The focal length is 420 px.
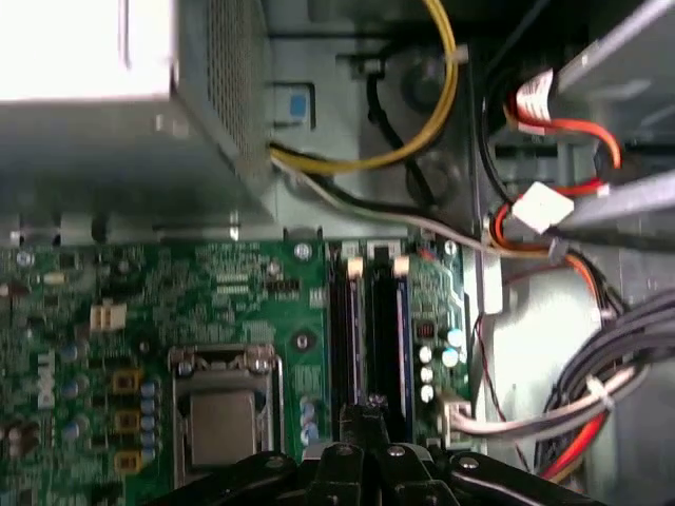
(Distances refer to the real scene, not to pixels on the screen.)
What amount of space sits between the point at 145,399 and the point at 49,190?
0.364ft

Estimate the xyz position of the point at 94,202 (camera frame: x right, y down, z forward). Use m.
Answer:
(-0.084, -0.020, 0.145)

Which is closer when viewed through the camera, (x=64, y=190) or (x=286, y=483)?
(x=286, y=483)

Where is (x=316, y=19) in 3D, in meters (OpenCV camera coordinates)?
(-0.010, -0.119, 0.206)

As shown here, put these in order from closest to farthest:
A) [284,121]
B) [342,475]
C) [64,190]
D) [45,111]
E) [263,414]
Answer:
[45,111] → [342,475] → [64,190] → [263,414] → [284,121]

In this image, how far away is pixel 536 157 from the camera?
0.22 meters

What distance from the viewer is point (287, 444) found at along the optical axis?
0.20 meters

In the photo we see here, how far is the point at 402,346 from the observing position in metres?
0.19

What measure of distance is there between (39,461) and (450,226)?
0.22m

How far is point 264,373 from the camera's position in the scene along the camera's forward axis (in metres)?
0.20

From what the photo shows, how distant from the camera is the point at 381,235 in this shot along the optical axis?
214mm

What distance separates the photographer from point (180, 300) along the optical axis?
200 mm

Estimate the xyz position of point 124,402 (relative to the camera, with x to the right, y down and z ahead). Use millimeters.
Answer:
(-99, 67, 195)

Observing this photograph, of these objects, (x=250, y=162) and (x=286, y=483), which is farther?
(x=250, y=162)

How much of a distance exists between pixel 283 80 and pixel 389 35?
0.06 m

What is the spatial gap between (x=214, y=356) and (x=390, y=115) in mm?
151

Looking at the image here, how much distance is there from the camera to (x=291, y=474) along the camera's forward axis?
0.315 feet

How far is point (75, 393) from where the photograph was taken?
0.617ft

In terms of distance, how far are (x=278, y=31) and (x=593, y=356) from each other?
21.0 centimetres

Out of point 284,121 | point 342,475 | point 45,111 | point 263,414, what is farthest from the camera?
point 284,121

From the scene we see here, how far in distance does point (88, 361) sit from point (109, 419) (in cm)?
2.9

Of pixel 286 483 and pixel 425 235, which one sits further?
pixel 425 235

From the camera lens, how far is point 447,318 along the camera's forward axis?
8.04 inches
